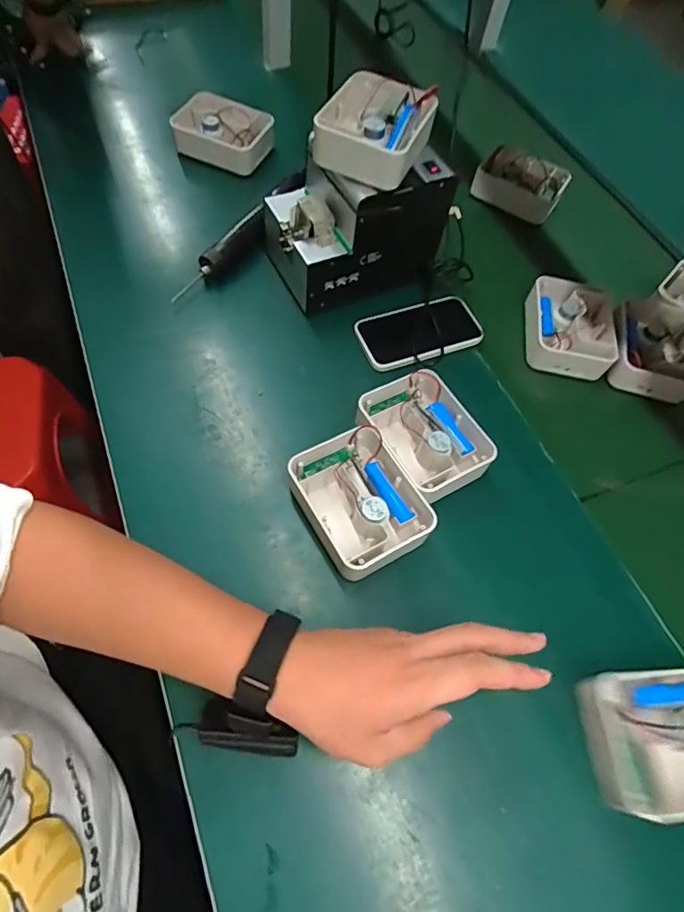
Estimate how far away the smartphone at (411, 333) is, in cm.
60.9
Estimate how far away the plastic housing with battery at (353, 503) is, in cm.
48.2
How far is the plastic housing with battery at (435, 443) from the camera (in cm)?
52.2
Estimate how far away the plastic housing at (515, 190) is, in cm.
78.1
